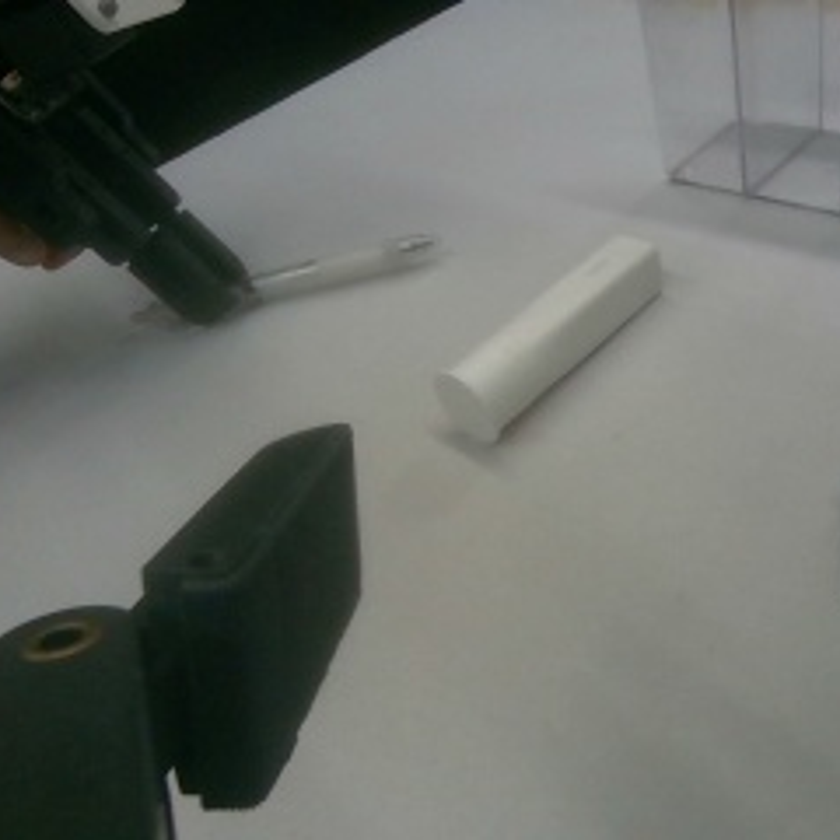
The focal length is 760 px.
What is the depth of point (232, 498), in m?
0.08
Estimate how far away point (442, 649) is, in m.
0.19
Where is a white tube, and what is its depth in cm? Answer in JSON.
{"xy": [547, 334], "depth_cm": 23.7}
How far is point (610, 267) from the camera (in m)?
0.25
